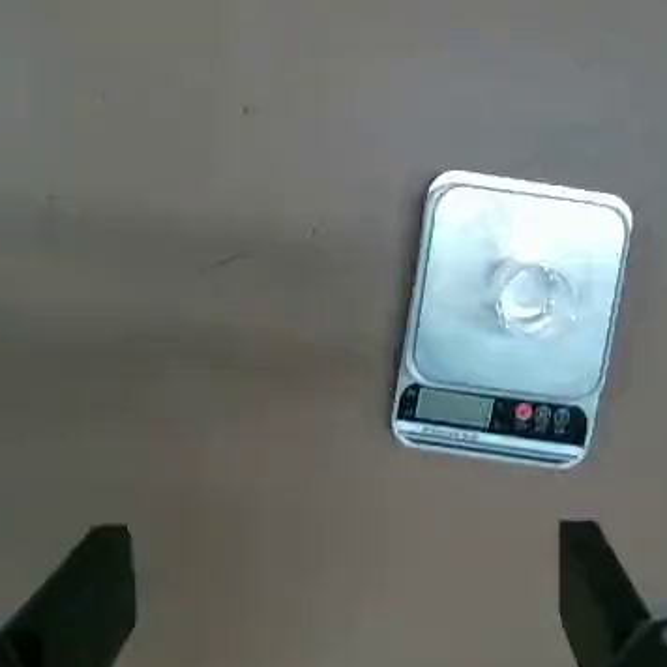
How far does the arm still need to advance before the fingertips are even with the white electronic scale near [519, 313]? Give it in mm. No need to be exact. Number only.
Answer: 344
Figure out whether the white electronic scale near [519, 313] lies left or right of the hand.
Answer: right
